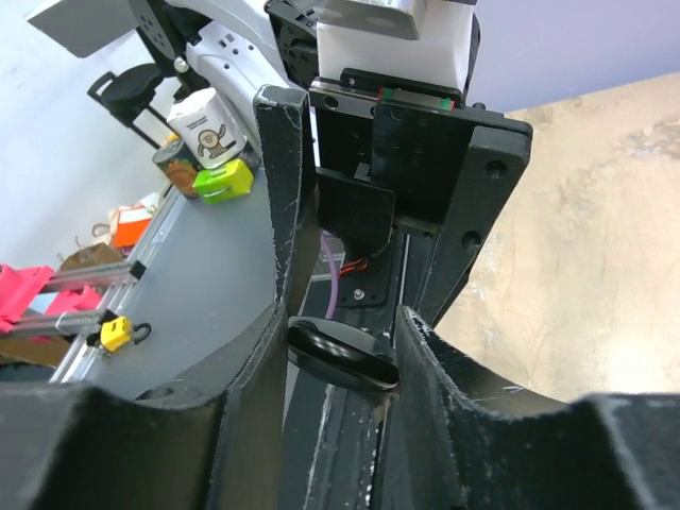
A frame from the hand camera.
Please tell me whether point <627, 226> or point <27, 219> is farther from the camera. Reply in plain English.
point <27, 219>
Check if point <158, 118> is closer to camera than point <95, 23>.
no
depth from camera for point <555, 189>
Report lengths in millimetres. Reply in plain English.
It's 526mm away.
I'd like the distance from the camera to point <330, 216>. Report lengths in millimetres. Reply in plain English.
About 227mm from the camera.
I'd like the distance from the camera to point <616, 298>. Report lengths in millimetres. Reply in plain English.
Depth: 408mm.
How far apart are point <158, 118> and point <627, 226> in real space, point to point, in millimetres? Reply in plain English.
That's roughly 2227mm.
What's the 3D distance point <555, 189> to point <616, 298>, in millimetres? Reply in plain English.
Looks like 173mm.
